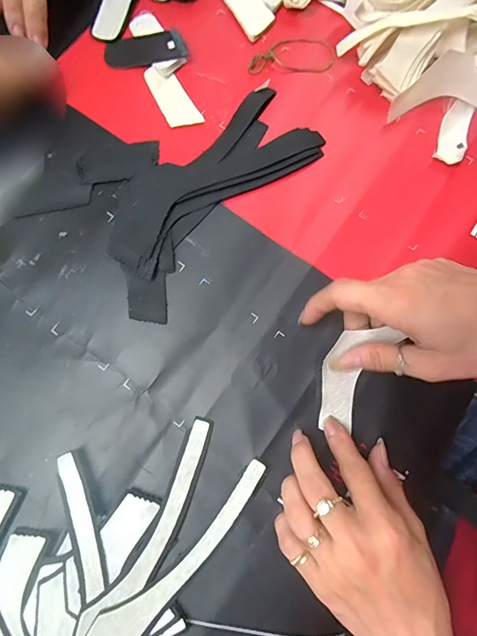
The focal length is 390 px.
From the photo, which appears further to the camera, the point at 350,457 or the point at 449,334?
the point at 350,457

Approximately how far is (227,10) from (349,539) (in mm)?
436

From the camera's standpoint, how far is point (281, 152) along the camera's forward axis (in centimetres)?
32.0

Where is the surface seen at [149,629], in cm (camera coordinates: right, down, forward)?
(-5.7, 20.1, 24.9)

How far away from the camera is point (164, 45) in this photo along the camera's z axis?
1.116 feet

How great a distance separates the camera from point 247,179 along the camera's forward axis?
313 mm

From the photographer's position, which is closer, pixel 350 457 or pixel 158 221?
pixel 350 457

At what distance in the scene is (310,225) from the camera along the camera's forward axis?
31.4 cm

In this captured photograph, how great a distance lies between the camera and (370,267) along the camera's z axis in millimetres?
308

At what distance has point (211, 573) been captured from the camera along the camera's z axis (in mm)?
261

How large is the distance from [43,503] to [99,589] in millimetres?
68

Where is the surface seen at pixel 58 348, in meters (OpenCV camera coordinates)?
(-0.136, 0.023, 0.292)

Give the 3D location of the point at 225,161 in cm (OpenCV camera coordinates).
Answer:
(-1.1, -12.9, 31.8)

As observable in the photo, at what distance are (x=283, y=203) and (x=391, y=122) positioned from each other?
12.5cm

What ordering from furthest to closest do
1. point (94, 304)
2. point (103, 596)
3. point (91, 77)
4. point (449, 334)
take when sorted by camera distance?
point (91, 77)
point (94, 304)
point (103, 596)
point (449, 334)

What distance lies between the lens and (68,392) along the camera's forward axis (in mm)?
283

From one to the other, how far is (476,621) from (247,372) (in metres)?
0.279

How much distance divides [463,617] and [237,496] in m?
0.230

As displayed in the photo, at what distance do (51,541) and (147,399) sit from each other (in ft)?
0.363

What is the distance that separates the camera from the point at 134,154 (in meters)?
0.322

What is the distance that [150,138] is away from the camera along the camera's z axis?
0.327 m

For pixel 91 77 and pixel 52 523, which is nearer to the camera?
pixel 52 523

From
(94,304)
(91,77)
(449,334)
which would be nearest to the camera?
(449,334)
